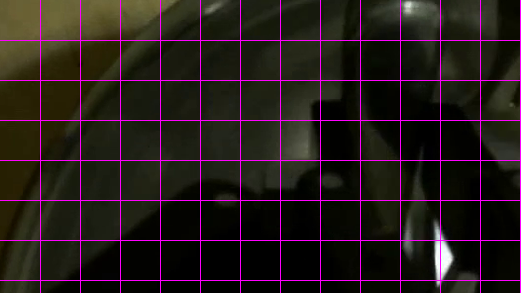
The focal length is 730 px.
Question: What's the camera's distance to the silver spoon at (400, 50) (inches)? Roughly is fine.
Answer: Somewhere near 6 inches.

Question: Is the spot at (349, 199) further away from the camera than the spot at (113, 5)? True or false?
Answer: false

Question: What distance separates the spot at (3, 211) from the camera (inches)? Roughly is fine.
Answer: It's roughly 11 inches from the lens.

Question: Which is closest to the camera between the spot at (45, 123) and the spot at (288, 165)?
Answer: The spot at (288, 165) is in front.

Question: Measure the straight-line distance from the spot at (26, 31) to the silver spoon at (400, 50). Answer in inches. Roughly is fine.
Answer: It's about 7 inches.

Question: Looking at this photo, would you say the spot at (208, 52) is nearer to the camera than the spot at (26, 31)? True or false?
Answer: true

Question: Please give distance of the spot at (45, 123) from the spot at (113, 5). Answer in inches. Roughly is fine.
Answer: I'd say 2 inches.

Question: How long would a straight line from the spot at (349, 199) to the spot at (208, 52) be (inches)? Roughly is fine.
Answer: Straight line: 3 inches.

